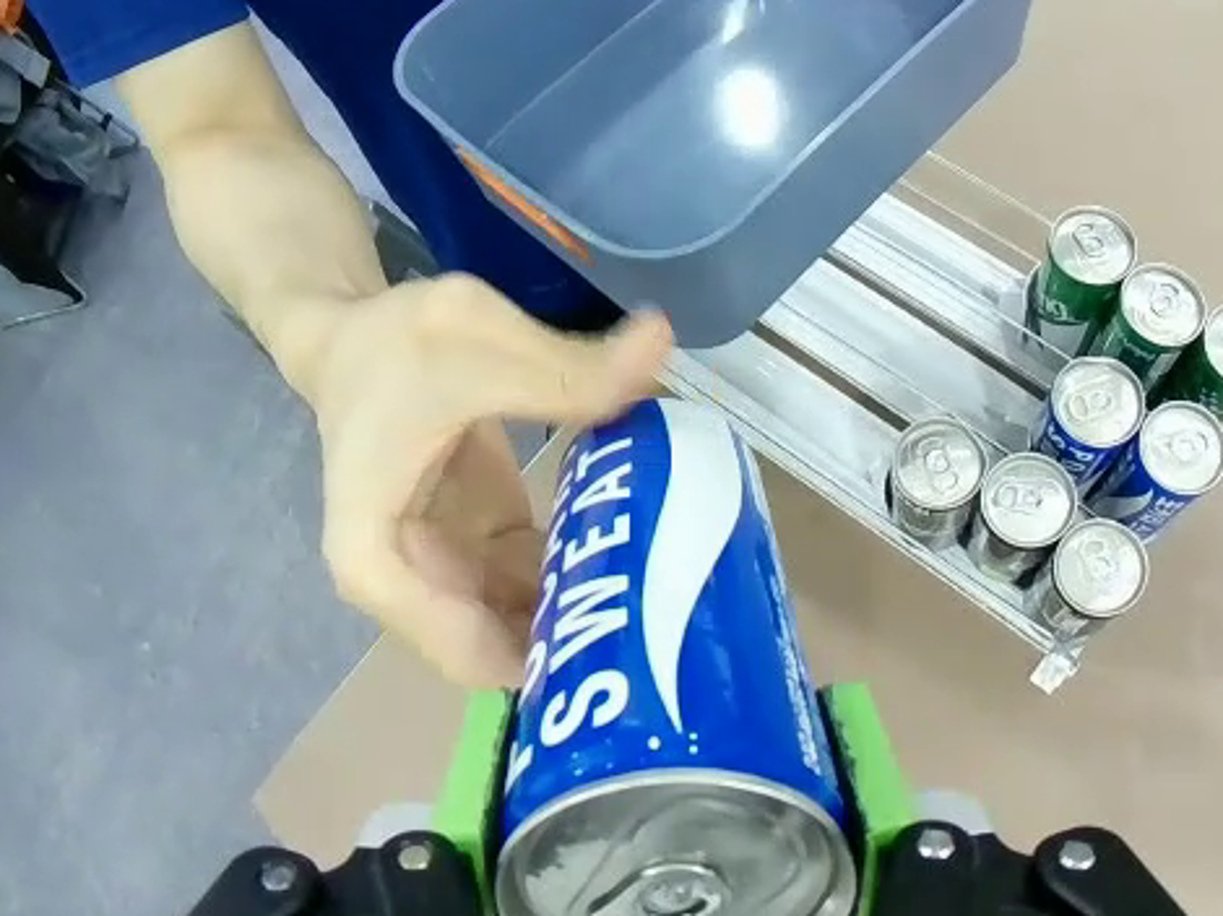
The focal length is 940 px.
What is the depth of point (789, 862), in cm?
11.3
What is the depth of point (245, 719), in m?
1.586
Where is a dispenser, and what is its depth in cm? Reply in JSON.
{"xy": [865, 360], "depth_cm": 64.0}
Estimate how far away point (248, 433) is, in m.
1.780
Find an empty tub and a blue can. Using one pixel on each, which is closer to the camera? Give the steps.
Empty tub: pixel (737, 84), depth ≈ 47.7 cm
Blue can: pixel (667, 683), depth ≈ 12.2 cm
Comparison: 12.2 < 47.7
Answer: blue can
